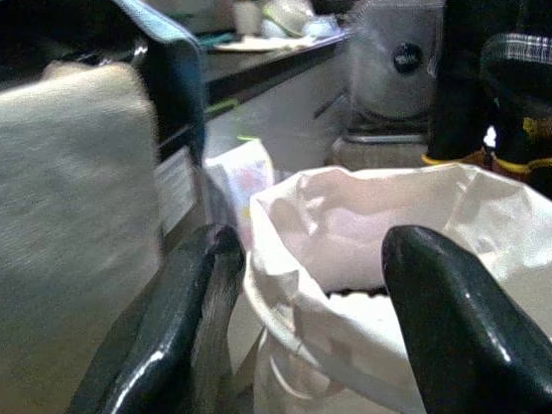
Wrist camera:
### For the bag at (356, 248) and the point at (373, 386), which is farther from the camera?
bag at (356, 248)

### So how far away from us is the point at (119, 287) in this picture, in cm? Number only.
21.7

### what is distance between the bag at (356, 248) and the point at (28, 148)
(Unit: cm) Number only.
53.2

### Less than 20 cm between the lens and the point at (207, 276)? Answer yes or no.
yes

